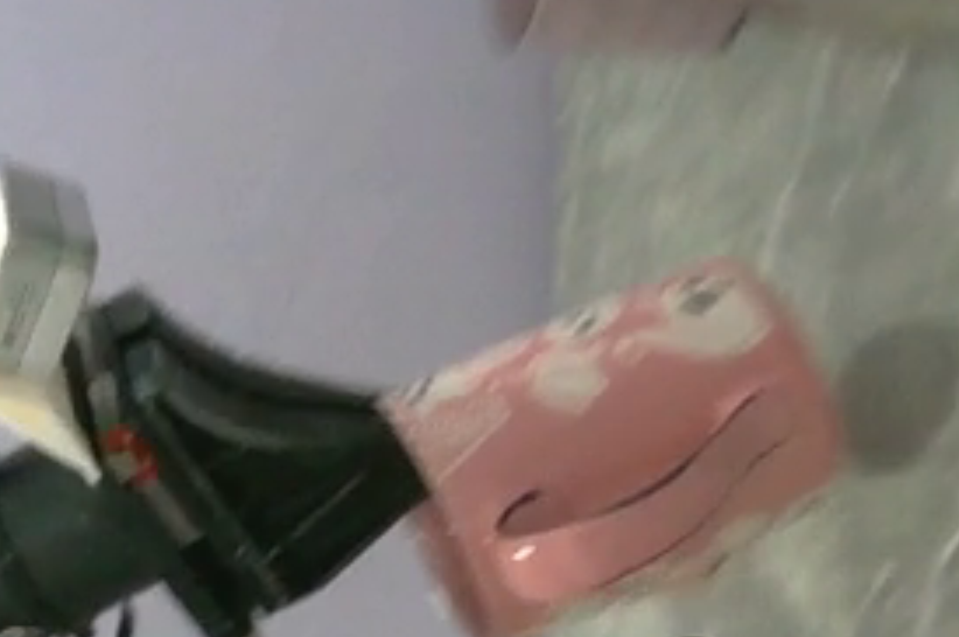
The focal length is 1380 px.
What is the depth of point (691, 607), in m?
0.567
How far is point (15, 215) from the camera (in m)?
0.329
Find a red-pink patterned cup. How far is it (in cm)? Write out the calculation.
Pixel: (635, 439)
Endpoints: (420, 538), (816, 369)
Apparent size = √((816 - 420)² + (538 - 369)²) = 431 px
Actual size ≈ 11.9 cm
Distance from the camera = focal length × actual size / apparent size = 1380 × 11.9 / 431 = 38.1 cm
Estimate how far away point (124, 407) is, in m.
0.370
